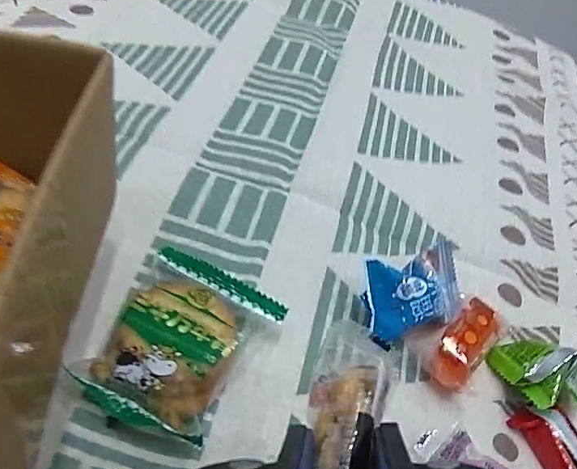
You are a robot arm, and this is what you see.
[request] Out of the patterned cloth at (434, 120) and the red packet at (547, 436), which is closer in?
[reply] red packet
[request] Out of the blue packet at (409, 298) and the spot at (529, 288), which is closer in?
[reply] blue packet at (409, 298)
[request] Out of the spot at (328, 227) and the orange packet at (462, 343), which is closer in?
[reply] orange packet at (462, 343)
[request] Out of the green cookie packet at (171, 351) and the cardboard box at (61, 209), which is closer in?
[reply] cardboard box
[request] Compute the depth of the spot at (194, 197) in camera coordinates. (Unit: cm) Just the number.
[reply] 30.5
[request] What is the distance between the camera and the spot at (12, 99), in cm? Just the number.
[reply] 21.8
